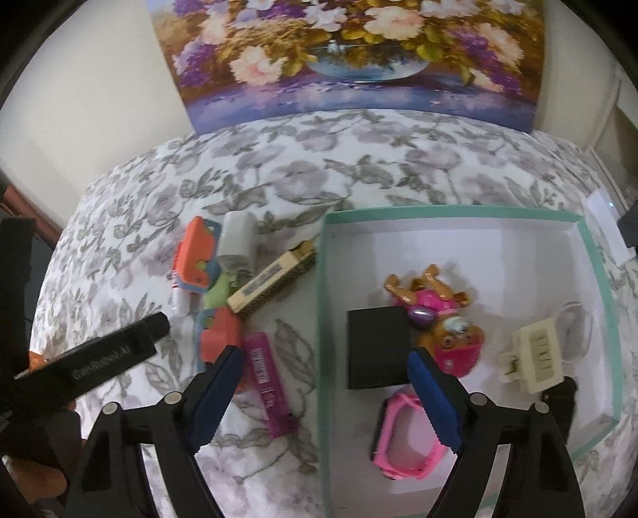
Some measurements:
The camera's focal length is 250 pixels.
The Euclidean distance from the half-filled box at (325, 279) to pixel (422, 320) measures 7.5 centimetres.
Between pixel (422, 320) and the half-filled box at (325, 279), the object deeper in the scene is the half-filled box at (325, 279).
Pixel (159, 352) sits 19.7 centimetres from the camera.
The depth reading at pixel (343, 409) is 15.6 centimetres.
